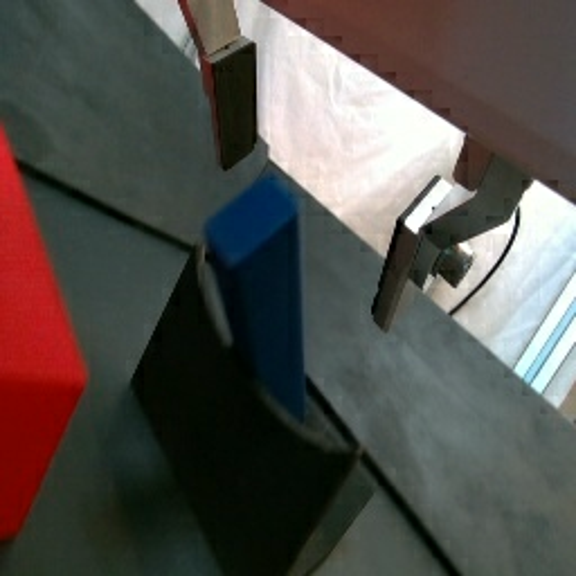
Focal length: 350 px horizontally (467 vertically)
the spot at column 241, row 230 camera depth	13 cm
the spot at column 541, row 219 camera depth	51 cm
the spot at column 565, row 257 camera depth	48 cm
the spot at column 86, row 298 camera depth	24 cm
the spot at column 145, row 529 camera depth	15 cm
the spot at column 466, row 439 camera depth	36 cm
